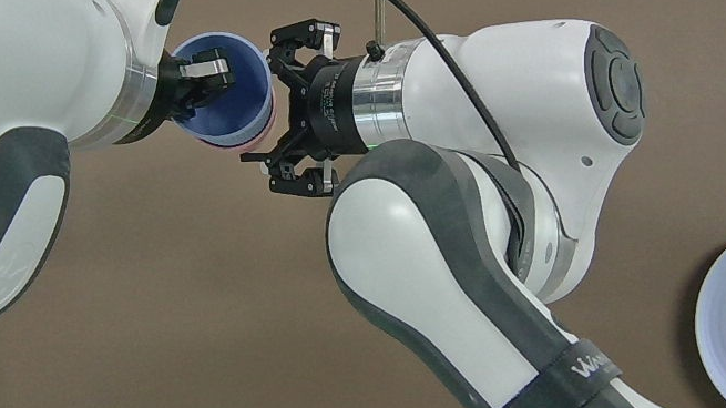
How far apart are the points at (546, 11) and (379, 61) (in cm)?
43.6
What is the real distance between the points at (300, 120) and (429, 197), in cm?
23.9
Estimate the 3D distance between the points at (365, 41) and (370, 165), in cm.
49.8
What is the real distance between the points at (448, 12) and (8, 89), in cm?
65.1
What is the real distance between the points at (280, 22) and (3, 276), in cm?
59.7
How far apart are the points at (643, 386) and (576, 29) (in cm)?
55.7
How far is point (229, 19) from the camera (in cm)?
87.9
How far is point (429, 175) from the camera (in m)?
0.38
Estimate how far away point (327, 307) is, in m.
0.84
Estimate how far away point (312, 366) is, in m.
0.84
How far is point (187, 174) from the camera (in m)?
0.86
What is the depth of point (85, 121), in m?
0.37
